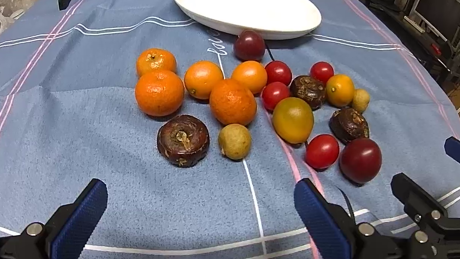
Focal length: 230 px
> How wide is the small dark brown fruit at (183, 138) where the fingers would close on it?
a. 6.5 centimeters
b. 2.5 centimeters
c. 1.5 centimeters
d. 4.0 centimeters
d.
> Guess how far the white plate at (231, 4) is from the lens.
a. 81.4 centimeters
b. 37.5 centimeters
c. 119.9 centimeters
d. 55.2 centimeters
b.
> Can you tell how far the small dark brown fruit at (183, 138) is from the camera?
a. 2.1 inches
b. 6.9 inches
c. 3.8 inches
b.
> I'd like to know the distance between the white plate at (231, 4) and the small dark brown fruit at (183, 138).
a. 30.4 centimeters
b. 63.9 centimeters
a.
